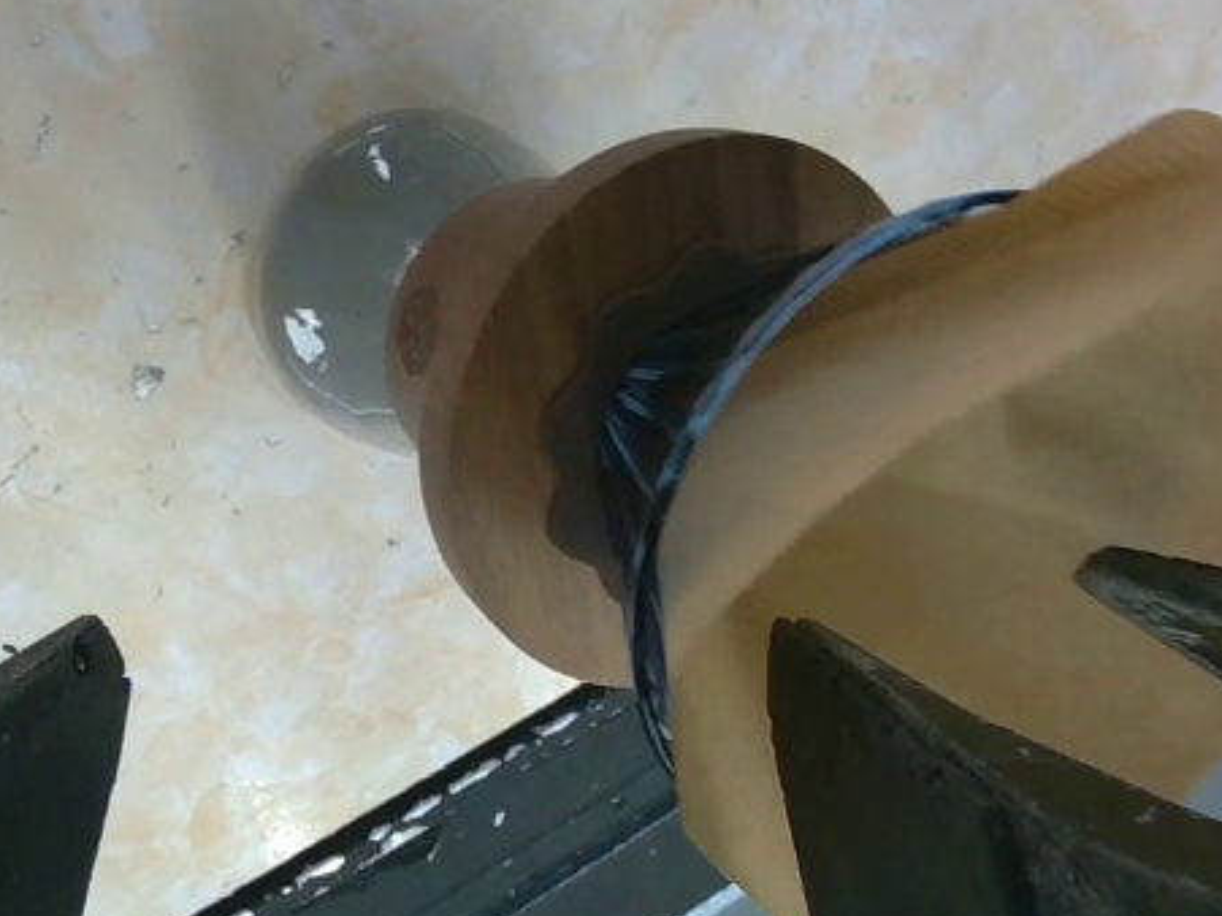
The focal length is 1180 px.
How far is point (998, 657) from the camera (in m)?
0.158
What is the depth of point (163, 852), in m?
0.359
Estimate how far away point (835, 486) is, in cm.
13.2
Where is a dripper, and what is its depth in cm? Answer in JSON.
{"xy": [510, 405], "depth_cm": 18.5}
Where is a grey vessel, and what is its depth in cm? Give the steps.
Position in the image: (345, 299)
Edges: (303, 398), (452, 112)
Apparent size = √((452 - 303)² + (398 - 112)²) = 322 px
Physical size ≈ 8.7 cm
Depth = focal length × physical size / apparent size = 1180 × 8.7 / 322 = 31.9 cm
